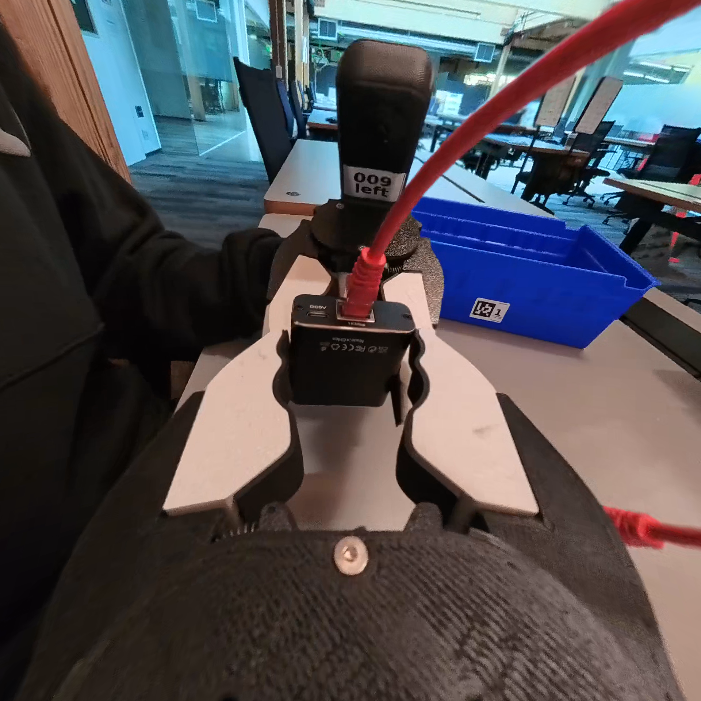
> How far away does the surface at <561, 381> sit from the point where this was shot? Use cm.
Around 33.2 cm.
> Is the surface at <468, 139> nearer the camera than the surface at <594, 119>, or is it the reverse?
The surface at <468, 139>.
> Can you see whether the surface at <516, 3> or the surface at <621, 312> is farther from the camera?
The surface at <516, 3>.
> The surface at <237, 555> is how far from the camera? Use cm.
Around 5.0 cm.
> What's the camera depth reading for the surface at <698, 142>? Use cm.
Around 293.2 cm.
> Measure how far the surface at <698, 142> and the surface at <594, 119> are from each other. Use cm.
Around 169.1 cm.
